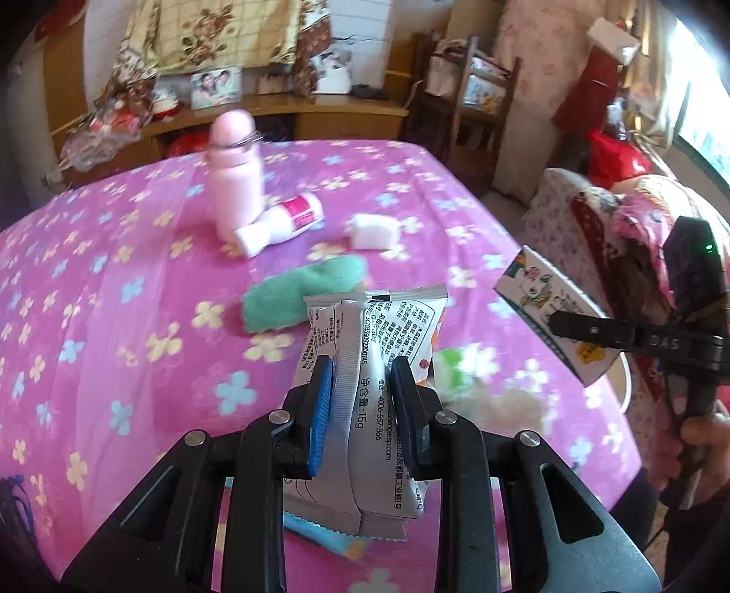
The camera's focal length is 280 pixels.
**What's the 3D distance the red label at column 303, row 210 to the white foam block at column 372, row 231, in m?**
Somewhere around 0.091m.

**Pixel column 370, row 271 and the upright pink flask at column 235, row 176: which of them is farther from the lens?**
Probably pixel column 370, row 271.

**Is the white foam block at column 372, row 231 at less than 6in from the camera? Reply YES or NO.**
NO

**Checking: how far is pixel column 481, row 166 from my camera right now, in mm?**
Around 1335mm.

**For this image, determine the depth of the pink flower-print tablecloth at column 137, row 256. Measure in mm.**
I'd say 305mm.

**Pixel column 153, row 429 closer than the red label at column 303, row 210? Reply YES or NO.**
YES

